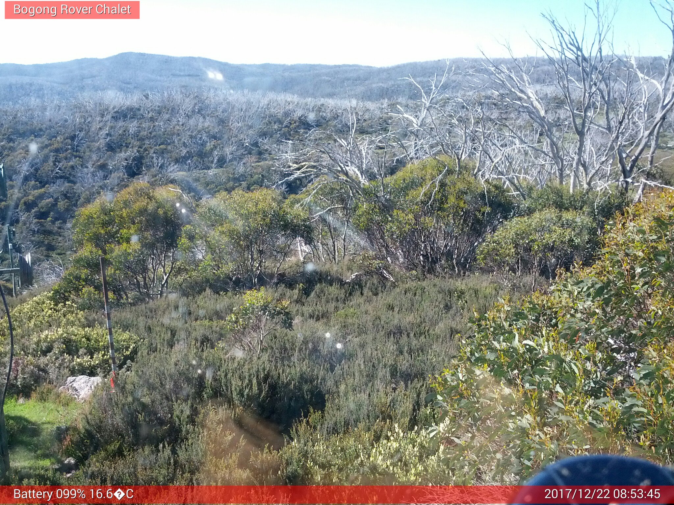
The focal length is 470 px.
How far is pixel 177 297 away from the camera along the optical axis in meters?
9.45

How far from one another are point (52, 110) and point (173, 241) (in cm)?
3788

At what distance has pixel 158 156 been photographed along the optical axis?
36.4 m

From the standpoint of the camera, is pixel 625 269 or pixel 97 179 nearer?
pixel 625 269

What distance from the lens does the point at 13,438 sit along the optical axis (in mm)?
4090

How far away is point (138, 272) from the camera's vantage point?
9953 mm

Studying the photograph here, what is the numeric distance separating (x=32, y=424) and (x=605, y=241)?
16.8 ft

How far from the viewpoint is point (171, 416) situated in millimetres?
4004

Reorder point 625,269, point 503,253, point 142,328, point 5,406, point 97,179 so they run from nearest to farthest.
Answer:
point 625,269, point 5,406, point 142,328, point 503,253, point 97,179

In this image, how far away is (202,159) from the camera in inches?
1479

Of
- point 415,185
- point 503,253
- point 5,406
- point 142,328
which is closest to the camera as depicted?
point 5,406

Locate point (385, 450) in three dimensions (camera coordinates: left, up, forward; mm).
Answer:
(-338, -1382, 3262)

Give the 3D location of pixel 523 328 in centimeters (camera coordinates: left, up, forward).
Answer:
(-124, -50, 311)

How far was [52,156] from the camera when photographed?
34.4 metres

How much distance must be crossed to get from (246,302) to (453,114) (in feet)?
29.4

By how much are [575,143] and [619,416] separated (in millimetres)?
19431

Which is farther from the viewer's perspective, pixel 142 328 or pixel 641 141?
pixel 641 141

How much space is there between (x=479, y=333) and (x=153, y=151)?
38.3 m

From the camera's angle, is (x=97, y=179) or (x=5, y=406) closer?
(x=5, y=406)

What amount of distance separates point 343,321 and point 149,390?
11.1 feet

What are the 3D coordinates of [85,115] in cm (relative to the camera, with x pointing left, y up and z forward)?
(2181, 1188, 4062)

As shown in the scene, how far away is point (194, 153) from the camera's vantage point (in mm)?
38000

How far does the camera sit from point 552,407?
2.54m
